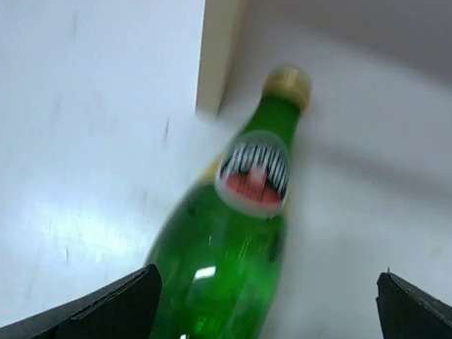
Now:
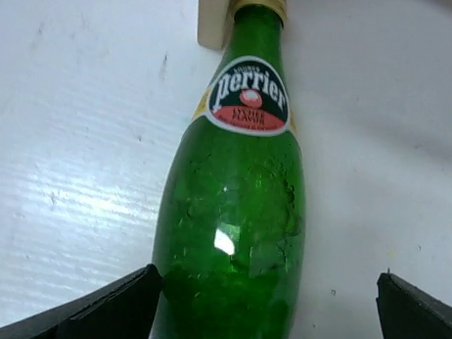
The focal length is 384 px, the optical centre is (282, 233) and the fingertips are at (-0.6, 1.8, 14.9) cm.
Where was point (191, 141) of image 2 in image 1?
[191, 199]
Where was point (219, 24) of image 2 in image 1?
[217, 94]
